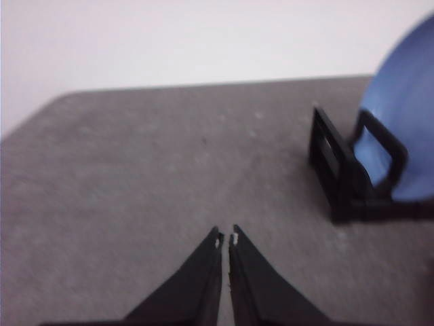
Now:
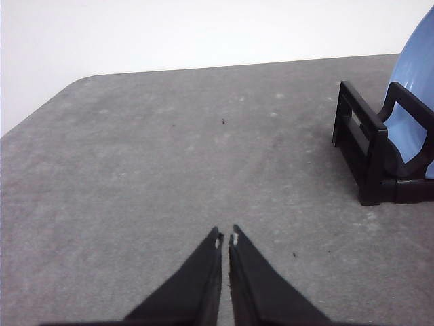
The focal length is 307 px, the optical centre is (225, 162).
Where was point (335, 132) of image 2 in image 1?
[309, 153]
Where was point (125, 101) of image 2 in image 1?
[106, 119]
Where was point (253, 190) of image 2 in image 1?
[231, 210]
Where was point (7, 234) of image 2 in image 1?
out of view
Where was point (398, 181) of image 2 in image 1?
[366, 203]
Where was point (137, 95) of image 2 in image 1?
[119, 113]
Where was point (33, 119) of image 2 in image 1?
[12, 137]
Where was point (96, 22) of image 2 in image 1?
[79, 40]
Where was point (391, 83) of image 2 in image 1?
[360, 109]
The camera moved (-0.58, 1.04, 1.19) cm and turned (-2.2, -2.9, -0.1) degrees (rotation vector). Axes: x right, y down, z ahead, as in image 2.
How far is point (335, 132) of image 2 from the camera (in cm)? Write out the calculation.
Same point in image 1: (309, 153)
Lens distortion: small
With the camera's turn undone = (309, 153) rotated by (2.2, 2.9, 0.1) degrees = (326, 141)
Parallax in x = 326 - 335 = -9 px, too small to triangulate
Estimated depth: about 37.7 cm
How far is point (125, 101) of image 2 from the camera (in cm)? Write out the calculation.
Same point in image 1: (106, 119)
Lens distortion: small
With the camera's turn undone = (106, 119) rotated by (2.2, 2.9, 0.1) degrees = (123, 108)
Parallax in y = 108 - 101 = 7 px, too small to triangulate
Estimated depth: about 57.2 cm
